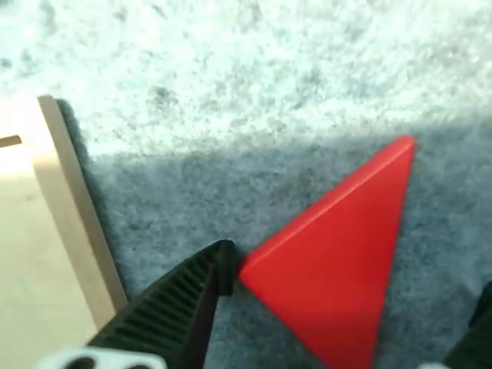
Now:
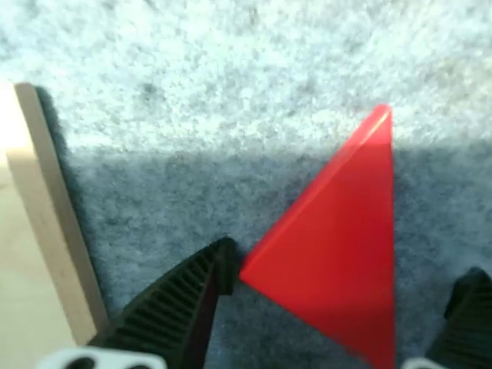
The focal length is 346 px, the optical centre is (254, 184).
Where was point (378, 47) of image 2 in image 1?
[380, 32]
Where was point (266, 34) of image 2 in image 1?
[269, 30]
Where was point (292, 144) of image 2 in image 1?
[302, 136]
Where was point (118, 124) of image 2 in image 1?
[134, 129]
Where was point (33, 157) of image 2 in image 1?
[58, 167]
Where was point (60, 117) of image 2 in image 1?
[81, 127]
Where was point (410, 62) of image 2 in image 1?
[413, 45]
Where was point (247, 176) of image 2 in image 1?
[261, 171]
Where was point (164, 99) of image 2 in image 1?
[177, 102]
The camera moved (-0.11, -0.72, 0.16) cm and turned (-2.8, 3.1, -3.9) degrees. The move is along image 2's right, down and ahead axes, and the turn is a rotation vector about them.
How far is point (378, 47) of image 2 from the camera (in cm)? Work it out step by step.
Same point in image 1: (380, 32)
Lens distortion: small
With the camera's turn undone = (380, 32) rotated by (2.8, -3.1, 3.9) degrees = (372, 23)
Shift in y = 23 - 47 = -24 px
Pixels from centre = 23 - 184 = -161 px
Depth = (focal length * move down - pixels from centre * move ahead) / shift = (346 * (-0.72) - (-161) * 0.16) / (-24) = (-249.12 - (-25.76)) / (-24) = -223.36 / (-24) = 9.3 cm
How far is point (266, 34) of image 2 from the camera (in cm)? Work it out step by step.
Same point in image 1: (269, 30)
Lens distortion: small
With the camera's turn undone = (269, 30) rotated by (2.8, -3.1, 3.9) degrees = (262, 10)
Shift in y = 10 - 34 = -24 px
Pixels from centre = 10 - 184 = -174 px
Depth = (focal length * move down - pixels from centre * move ahead) / shift = (346 * (-0.72) - (-174) * 0.16) / (-24) = (-249.12 - (-27.84)) / (-24) = -221.28 / (-24) = 9.2 cm
